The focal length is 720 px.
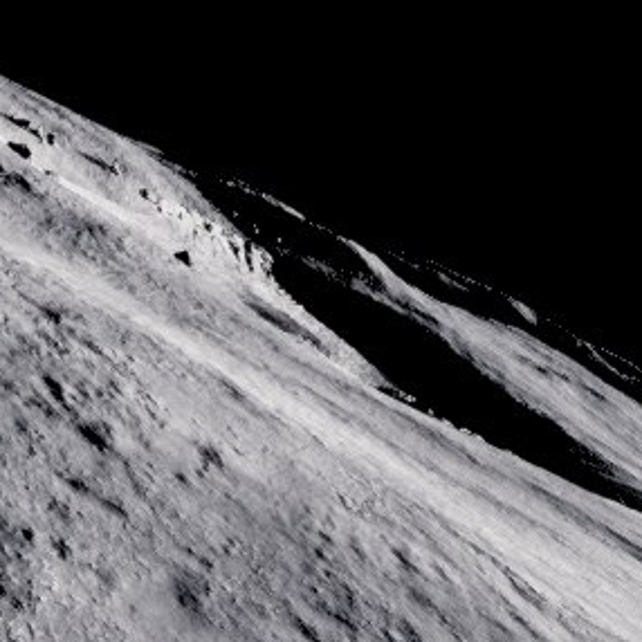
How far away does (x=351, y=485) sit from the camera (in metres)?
19.5

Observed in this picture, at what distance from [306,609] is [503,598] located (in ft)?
23.9

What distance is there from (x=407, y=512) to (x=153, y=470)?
9.08 meters

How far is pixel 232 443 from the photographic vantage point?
684 inches

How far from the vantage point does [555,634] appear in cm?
1524

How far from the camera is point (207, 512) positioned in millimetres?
12478

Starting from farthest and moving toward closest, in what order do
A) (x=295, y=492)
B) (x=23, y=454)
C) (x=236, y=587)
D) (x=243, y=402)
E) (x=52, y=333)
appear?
(x=243, y=402), (x=52, y=333), (x=295, y=492), (x=23, y=454), (x=236, y=587)

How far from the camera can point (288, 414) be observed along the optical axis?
2741 centimetres

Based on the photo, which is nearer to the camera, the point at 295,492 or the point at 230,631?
the point at 230,631

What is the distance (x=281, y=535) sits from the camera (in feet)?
42.9

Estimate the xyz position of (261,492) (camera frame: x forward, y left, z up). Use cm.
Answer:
(1484, 127, -373)

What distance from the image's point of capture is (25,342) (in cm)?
1684

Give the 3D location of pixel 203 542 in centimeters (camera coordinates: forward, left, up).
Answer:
(1126, 193, -367)

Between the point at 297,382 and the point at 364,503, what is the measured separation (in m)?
29.1

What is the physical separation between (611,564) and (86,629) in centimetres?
3739

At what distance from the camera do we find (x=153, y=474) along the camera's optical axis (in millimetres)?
12981

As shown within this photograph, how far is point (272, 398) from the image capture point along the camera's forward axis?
3049cm

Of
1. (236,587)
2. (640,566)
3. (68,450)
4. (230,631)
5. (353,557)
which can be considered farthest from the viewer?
(640,566)

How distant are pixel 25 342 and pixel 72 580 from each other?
9.47 meters

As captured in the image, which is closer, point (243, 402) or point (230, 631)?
point (230, 631)

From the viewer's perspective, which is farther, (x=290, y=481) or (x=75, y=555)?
(x=290, y=481)

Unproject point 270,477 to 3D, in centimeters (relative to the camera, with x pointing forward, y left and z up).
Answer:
(1619, 117, -369)

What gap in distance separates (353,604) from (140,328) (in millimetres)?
18811
